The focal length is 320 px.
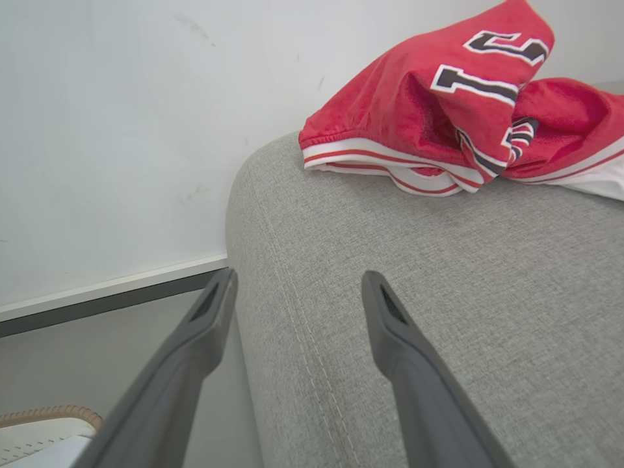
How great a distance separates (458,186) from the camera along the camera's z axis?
0.710 feet

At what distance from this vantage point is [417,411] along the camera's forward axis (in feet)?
0.21

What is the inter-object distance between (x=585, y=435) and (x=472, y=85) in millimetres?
152

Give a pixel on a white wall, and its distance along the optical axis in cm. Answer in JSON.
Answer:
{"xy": [51, 129], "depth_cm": 40.3}

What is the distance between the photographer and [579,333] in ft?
0.45

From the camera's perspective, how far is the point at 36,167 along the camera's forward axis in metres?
0.42

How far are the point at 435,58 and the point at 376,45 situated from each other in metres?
0.37

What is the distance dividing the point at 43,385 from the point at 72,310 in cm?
13.9

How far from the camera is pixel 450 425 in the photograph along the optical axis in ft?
0.19

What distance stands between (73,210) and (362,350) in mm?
510

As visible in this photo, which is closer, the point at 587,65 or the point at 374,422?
the point at 374,422

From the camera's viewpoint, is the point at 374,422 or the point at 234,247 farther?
the point at 234,247

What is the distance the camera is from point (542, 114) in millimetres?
181

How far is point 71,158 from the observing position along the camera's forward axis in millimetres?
431

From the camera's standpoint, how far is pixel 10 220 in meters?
0.45

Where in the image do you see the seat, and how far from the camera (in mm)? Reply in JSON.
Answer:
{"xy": [506, 292], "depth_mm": 159}

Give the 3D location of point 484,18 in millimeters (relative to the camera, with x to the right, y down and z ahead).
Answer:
(96, -120, 183)

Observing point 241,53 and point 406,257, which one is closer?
point 406,257

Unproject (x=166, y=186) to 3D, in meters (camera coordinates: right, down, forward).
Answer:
(-0.231, -0.074, 0.499)
